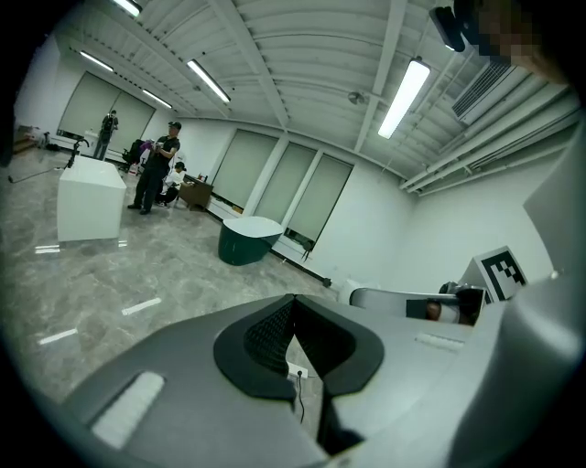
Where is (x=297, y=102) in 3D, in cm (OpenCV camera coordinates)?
(2.1, -236.3, 201.3)

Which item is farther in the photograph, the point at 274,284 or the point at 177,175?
the point at 177,175

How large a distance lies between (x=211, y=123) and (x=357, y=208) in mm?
5064

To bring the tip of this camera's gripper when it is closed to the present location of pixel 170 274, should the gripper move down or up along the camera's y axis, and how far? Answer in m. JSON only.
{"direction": "down", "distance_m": 0.376}

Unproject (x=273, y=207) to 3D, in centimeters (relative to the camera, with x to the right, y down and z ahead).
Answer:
(-52.8, -52.0, 316.6)

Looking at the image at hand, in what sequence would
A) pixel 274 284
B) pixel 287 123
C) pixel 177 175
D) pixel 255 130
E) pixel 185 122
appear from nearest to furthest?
1. pixel 274 284
2. pixel 177 175
3. pixel 287 123
4. pixel 255 130
5. pixel 185 122

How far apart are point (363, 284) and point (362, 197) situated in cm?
170.1

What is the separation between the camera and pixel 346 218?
2.723 meters

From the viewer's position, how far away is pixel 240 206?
336.6 cm

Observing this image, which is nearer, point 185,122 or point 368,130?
point 368,130

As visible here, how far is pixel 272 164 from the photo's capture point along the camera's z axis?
118.85 inches

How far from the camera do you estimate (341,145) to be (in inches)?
99.24

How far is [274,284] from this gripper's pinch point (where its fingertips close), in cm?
191.4

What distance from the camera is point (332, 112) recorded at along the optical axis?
193.6cm

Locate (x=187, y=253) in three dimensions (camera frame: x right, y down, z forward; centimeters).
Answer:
(-136.1, 29.6, 145.6)

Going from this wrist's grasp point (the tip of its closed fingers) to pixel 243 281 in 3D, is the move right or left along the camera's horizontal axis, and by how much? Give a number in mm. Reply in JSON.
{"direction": "left", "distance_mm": 654}

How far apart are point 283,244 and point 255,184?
166.6cm

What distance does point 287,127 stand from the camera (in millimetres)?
2728

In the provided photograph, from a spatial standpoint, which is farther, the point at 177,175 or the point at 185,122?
the point at 185,122

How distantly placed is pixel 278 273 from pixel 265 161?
2.667 metres

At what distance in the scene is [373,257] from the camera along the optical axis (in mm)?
2600

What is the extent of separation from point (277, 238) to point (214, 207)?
2210 mm

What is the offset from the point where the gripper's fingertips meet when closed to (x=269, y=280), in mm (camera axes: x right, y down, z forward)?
(-388, 673, 1799)

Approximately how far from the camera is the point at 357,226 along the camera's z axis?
2.677 m

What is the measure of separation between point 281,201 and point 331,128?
190.9cm

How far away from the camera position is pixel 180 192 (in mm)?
2950

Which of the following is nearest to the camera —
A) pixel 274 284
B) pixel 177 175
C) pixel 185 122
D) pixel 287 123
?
pixel 274 284
